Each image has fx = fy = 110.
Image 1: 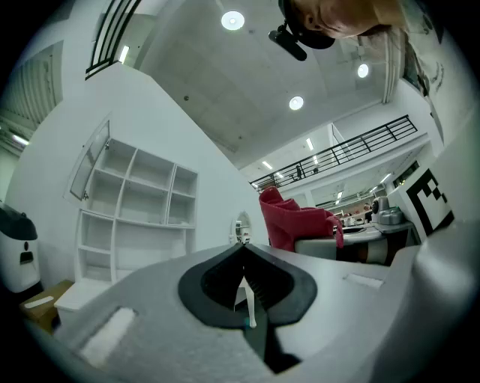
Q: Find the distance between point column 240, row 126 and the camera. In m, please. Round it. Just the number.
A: 4.5
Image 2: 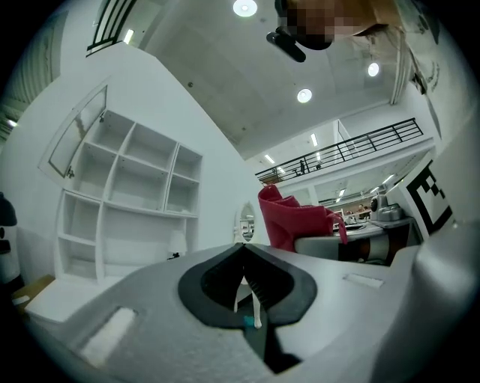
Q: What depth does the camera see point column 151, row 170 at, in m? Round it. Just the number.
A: 0.7
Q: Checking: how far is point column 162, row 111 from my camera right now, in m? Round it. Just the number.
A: 1.0
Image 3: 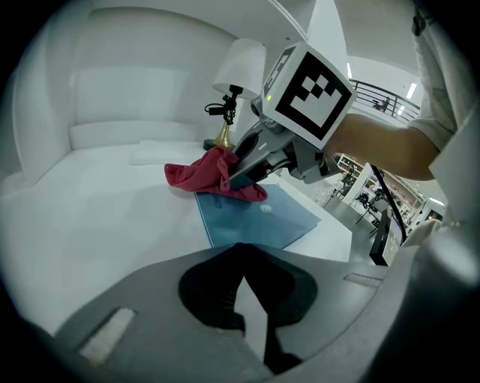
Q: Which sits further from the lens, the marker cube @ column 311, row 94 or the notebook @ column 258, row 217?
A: notebook
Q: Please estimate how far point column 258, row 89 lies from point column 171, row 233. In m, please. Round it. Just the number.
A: 0.4
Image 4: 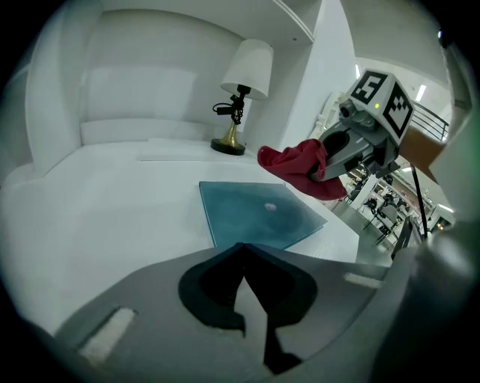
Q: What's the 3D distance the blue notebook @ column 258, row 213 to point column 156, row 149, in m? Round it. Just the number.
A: 0.3
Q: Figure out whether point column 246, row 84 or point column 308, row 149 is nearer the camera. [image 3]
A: point column 308, row 149
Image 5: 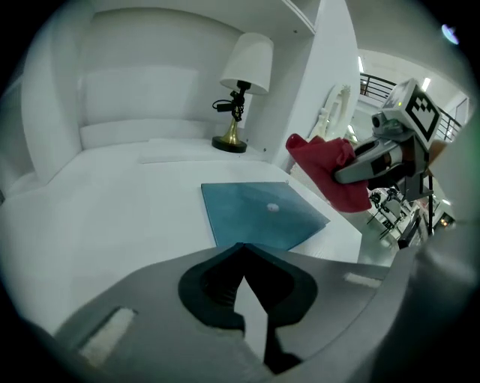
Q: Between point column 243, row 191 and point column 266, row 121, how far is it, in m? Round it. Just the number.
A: 0.3
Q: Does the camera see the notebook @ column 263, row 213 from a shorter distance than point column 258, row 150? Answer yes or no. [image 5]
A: Yes.
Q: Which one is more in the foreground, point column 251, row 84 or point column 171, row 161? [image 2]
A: point column 171, row 161
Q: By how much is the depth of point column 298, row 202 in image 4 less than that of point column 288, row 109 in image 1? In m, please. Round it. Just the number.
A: 3.6
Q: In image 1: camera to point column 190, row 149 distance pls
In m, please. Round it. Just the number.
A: 1.5
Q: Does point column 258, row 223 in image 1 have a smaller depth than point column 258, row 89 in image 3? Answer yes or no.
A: No.
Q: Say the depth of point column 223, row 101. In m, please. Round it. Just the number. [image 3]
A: 0.4
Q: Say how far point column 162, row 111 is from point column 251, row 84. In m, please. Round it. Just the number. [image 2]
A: 3.7
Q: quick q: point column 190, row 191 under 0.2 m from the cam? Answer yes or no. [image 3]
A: Yes.
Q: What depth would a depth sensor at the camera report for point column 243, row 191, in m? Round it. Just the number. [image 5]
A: 0.2
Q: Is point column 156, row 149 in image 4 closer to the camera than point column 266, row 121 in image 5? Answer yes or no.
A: Yes.
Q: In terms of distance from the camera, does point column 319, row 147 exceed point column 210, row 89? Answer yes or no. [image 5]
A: No.
